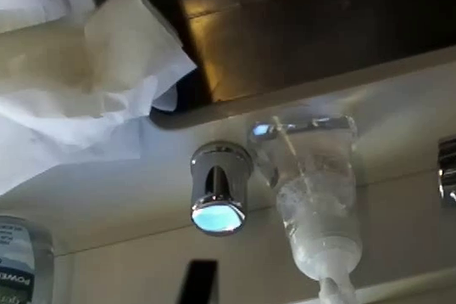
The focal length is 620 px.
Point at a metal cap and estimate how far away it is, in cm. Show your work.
Location: (219, 160)
Opposite edges: (221, 141), (221, 234)
Size in the image = 234 - 141 = 93 px
Real size ≈ 7.3 cm
Depth = focal length * real size / size in the image = 620 * 7.3 / 93 = 48.7 cm
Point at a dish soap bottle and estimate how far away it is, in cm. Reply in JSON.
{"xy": [298, 141], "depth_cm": 43.7}
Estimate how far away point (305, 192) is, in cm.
40.1
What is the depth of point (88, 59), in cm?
38.3
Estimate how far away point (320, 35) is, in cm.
52.9
